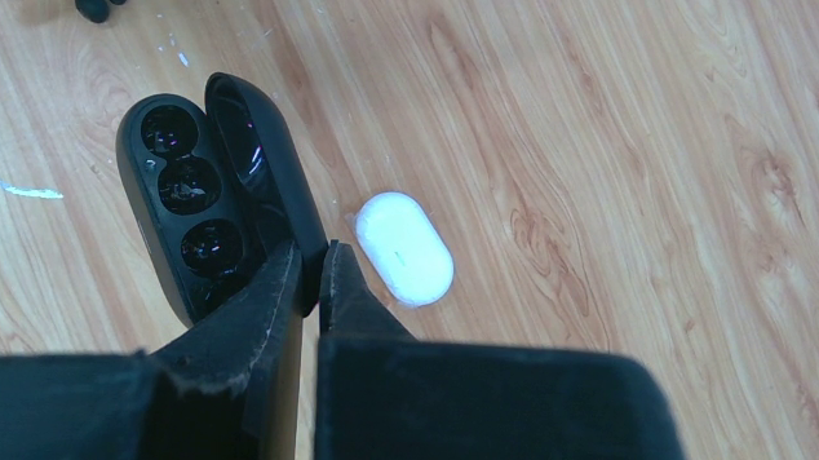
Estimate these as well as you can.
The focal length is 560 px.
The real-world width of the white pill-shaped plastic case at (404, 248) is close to 4.0 centimeters.
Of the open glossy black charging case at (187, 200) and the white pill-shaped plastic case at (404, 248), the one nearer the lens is the open glossy black charging case.
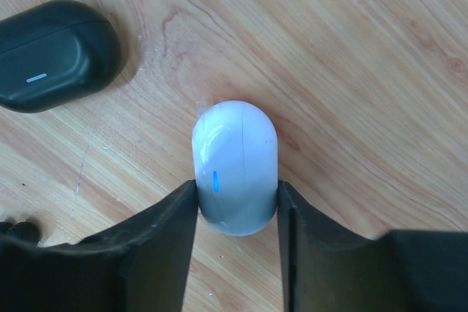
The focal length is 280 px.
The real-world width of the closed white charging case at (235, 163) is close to 3.9 centimeters.
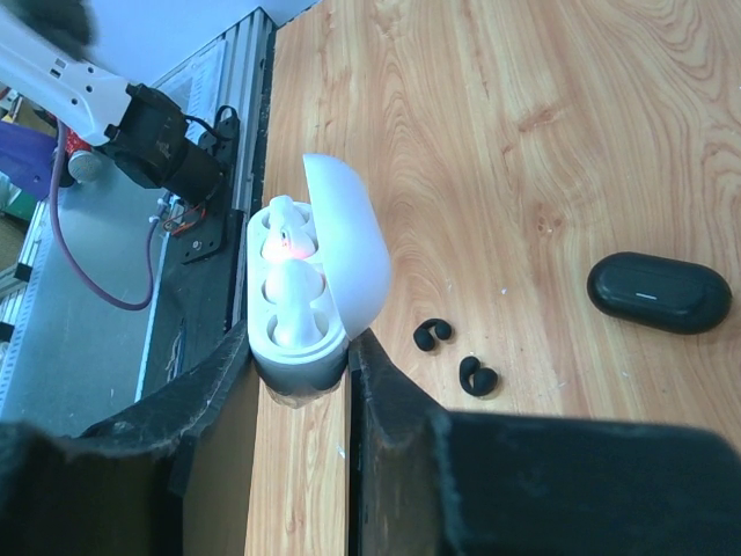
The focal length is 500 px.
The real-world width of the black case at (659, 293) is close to 4.0 centimeters.
